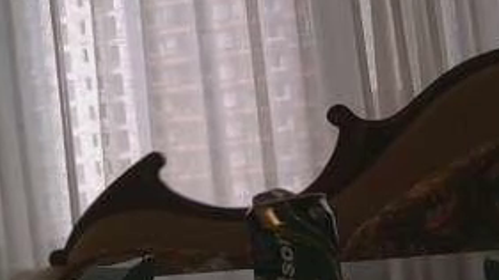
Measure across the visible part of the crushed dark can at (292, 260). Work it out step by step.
Real size ≈ 5.4 cm
Edge pixels: (255, 264), (338, 256)
Size in pixels = √((338 - 255)² + (264 - 256)²) = 83 px
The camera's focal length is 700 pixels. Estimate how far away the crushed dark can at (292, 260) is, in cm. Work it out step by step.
Depth = focal length · real size / size in pixels = 700 · 5.4 / 83 = 45.5 cm
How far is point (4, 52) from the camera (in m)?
2.664
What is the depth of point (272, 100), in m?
2.522
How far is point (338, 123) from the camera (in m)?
1.905
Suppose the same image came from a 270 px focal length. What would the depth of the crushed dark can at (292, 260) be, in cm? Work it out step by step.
Depth = focal length · real size / size in pixels = 270 · 5.4 / 83 = 17.6 cm
